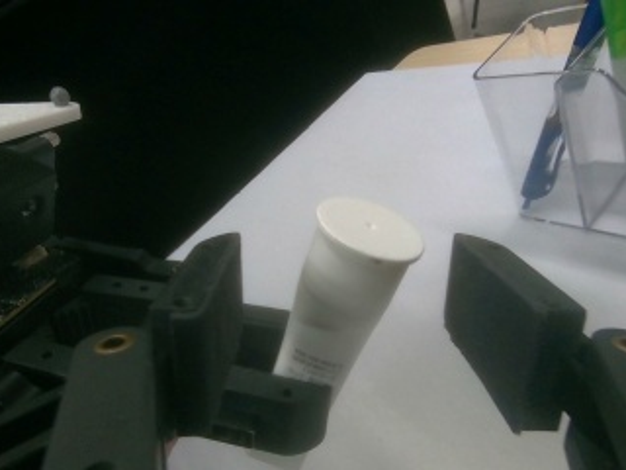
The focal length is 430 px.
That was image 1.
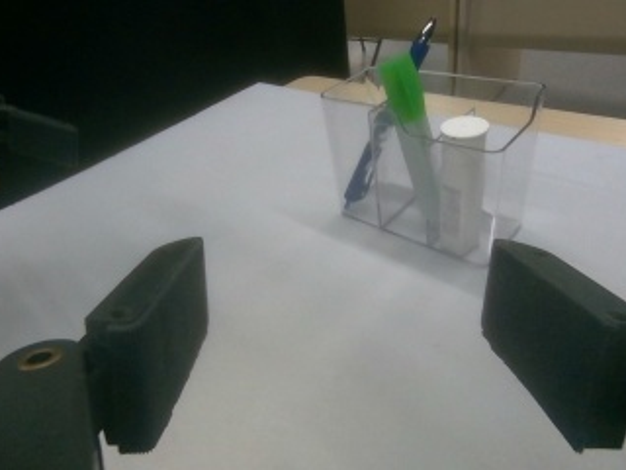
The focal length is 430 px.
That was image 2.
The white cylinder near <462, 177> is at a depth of 9.7 in.
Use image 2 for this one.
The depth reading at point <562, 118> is 18.0 in.
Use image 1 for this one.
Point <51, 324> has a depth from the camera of 5.4 in.
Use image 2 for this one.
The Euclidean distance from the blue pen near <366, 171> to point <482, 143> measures 3.3 in.
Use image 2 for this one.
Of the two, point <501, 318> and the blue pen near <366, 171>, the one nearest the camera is point <501, 318>.
